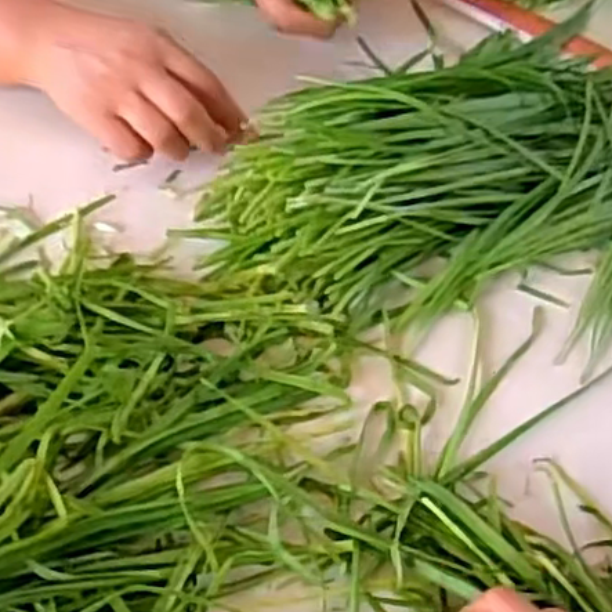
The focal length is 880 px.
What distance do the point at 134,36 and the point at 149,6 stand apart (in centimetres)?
21.0

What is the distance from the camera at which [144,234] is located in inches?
21.35

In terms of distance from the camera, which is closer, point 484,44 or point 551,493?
point 551,493

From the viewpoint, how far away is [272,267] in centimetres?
48.1

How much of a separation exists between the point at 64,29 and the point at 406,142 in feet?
0.751

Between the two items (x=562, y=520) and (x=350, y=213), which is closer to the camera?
(x=562, y=520)

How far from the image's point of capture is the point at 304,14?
648mm

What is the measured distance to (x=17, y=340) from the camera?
17.00 inches

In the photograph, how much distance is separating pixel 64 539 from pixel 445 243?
0.921 ft

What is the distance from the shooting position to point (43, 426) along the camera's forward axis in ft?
1.331

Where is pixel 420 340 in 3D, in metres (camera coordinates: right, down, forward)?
(0.062, 0.019, 0.480)

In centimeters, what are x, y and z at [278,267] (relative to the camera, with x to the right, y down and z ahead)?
(-1.4, -1.9, 48.0)

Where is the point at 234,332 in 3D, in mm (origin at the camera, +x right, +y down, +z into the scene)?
(-38, 15, 473)

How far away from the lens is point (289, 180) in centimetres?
48.3

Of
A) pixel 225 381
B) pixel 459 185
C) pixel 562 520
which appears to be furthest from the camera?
pixel 459 185

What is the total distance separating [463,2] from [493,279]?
1.097ft

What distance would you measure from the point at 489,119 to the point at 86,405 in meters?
0.293

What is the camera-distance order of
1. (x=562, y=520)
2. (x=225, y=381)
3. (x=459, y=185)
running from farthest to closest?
1. (x=459, y=185)
2. (x=225, y=381)
3. (x=562, y=520)

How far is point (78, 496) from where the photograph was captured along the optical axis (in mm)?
383

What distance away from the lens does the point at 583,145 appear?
1.845ft

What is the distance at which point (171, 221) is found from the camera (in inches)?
21.81

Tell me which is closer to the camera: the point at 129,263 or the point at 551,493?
the point at 551,493

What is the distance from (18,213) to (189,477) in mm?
232
